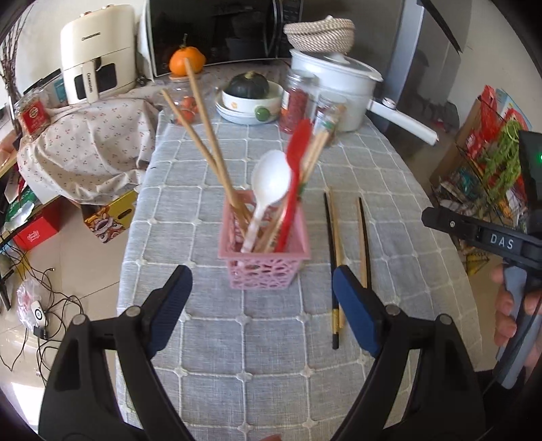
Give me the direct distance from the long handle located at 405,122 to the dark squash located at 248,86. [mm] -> 394 mm.
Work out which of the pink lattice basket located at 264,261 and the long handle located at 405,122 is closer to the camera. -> The pink lattice basket.
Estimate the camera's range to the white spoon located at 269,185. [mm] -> 196 mm.
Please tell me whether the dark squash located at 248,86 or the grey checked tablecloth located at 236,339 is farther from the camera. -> The dark squash.
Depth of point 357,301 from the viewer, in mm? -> 81 mm.
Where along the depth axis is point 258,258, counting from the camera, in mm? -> 167 mm.
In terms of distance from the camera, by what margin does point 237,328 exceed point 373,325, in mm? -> 148 mm.
